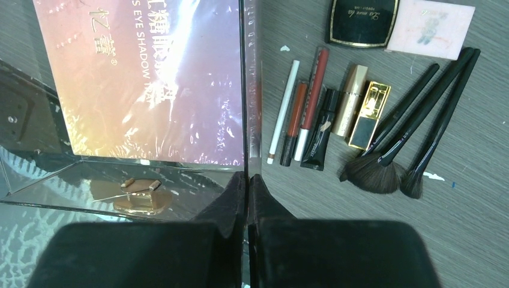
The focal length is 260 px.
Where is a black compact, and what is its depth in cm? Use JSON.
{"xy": [361, 22], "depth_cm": 26.5}
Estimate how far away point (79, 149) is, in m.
0.198
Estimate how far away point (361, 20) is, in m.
0.264
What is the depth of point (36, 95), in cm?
35.0
